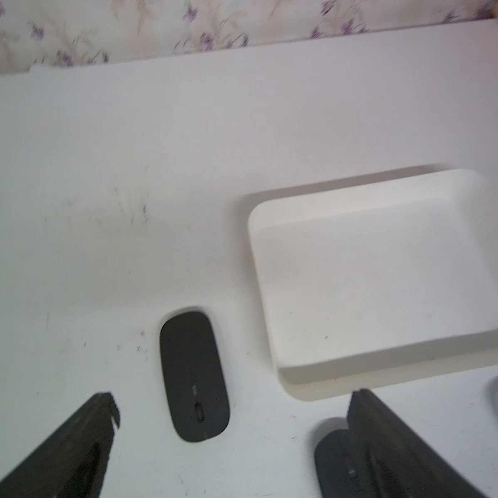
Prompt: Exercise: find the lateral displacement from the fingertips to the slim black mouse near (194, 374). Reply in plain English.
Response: Approximately 4.1 cm left.

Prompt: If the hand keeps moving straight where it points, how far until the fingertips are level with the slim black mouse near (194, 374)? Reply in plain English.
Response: Around 13.4 cm forward.

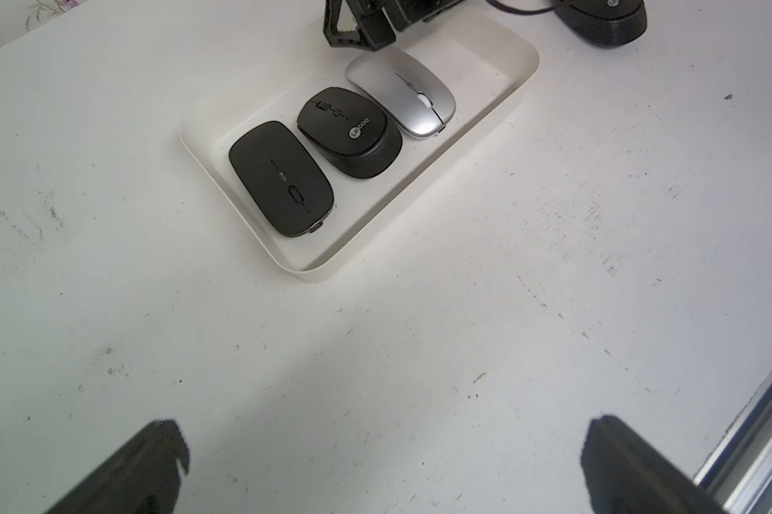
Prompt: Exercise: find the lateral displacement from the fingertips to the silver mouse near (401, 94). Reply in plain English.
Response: Approximately 1.5 cm right.

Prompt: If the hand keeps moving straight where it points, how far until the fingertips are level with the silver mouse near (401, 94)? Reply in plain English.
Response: Around 32.0 cm forward.

